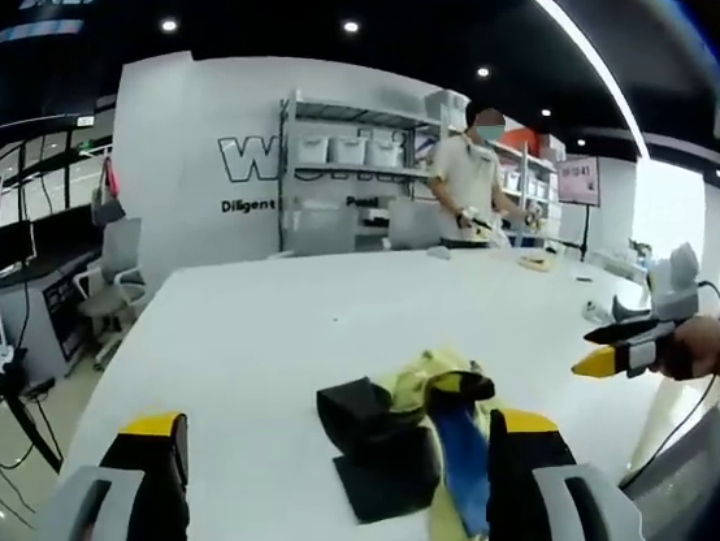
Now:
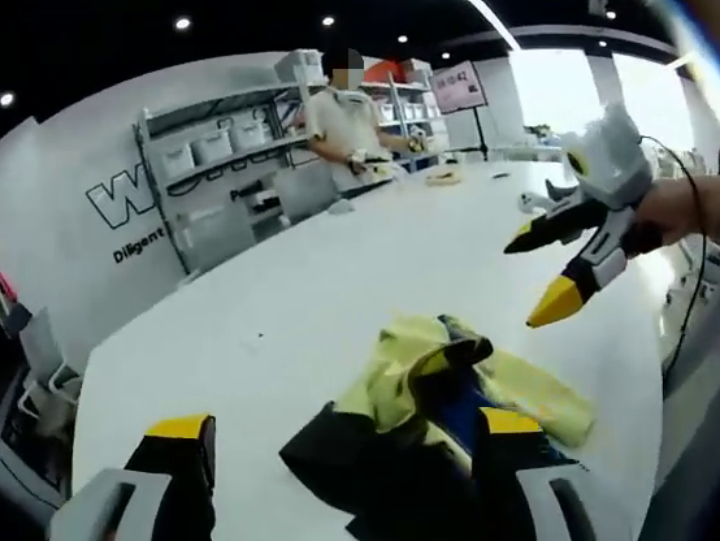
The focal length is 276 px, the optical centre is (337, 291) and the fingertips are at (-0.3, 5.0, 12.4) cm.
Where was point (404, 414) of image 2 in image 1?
[413, 404]
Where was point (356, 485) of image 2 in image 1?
[358, 433]
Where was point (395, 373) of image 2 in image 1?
[420, 376]
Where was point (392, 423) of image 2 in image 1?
[403, 407]
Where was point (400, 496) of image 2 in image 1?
[383, 453]
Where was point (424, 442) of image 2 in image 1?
[416, 425]
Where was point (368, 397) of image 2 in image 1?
[395, 384]
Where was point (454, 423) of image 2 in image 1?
[442, 428]
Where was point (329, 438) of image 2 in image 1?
[358, 396]
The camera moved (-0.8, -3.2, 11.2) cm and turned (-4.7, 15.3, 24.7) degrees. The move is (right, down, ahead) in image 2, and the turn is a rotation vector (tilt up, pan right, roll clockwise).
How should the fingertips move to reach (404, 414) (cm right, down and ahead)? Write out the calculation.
Match in image 1: (413, 404)
Lens distortion: too large to triangulate
Depth by eye ≈ 22.8 cm
Right of the camera ≈ 6.2 cm
Down from the camera ≈ 11.1 cm
Offset = (right, down, depth) − fingertips = (6.2, 11.1, 22.8) − (-0.3, 5.0, 12.4) = (6.5, 6.1, 10.4) cm
If I closed now, would that point be between the fingertips? no
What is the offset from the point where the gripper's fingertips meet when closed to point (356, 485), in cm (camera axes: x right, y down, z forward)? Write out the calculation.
Match in image 1: (358, 433)
Lens distortion: too large to triangulate
Depth by eye ≈ 18.6 cm
Right of the camera ≈ 1.6 cm
Down from the camera ≈ 15.9 cm
Offset = (right, down, depth) − fingertips = (1.6, 15.9, 18.6) − (-0.3, 5.0, 12.4) = (1.9, 10.9, 6.2) cm
If I closed now, would that point be between the fingertips? no
